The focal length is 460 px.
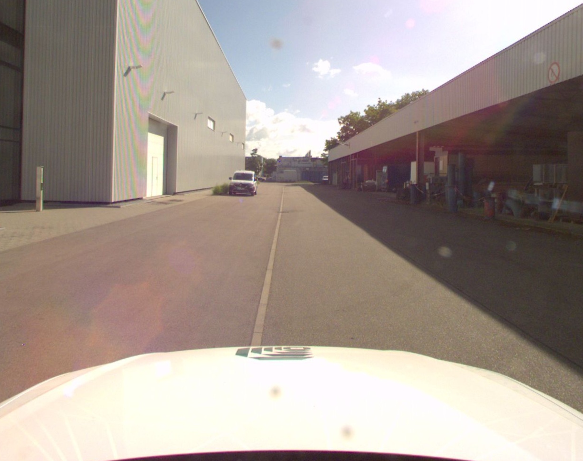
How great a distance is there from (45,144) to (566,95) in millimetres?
22855

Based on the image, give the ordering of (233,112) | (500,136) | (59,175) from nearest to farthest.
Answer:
(59,175)
(500,136)
(233,112)

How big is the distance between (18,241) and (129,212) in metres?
7.29

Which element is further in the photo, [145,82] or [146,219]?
[145,82]

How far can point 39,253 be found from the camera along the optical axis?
786 cm

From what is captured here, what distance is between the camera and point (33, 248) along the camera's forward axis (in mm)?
8119

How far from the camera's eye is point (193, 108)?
33.3 m

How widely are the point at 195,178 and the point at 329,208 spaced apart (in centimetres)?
1707

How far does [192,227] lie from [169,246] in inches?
129

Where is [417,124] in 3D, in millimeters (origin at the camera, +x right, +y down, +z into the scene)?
(6908, -5880, 25314)

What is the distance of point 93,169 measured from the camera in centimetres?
1811

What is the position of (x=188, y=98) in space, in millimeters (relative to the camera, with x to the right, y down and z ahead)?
(-7407, -9200, 31200)

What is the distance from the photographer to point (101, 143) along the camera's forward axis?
18.0 metres

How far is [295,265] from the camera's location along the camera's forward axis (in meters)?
7.84

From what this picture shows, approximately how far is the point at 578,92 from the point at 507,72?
482cm

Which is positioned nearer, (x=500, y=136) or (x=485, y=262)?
(x=485, y=262)

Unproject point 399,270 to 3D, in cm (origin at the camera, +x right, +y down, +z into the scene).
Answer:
(167, 58, 745)

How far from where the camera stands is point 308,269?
7.56 metres

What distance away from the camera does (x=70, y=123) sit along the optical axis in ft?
58.6

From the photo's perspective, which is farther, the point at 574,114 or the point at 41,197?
the point at 574,114

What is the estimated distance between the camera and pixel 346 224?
14.3 meters

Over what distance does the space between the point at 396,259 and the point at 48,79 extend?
16428mm

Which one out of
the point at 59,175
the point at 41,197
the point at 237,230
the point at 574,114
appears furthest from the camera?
the point at 574,114
